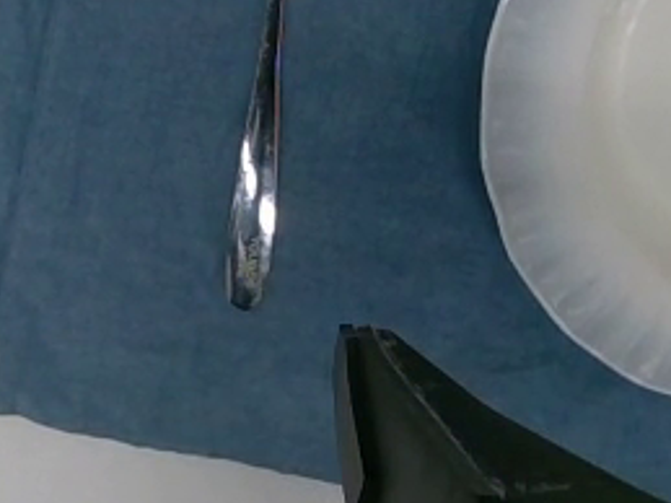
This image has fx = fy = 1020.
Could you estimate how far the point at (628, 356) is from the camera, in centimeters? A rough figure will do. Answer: The point at (628, 356) sits about 33 cm away.
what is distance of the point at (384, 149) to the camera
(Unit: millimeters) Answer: Close to 334 mm.
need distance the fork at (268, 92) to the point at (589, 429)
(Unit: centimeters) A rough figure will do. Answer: approx 17 cm
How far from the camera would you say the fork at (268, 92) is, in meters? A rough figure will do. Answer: I'd estimate 0.32 m.
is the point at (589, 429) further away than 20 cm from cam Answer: Yes.
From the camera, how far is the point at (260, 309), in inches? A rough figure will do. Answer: The depth is 14 in.
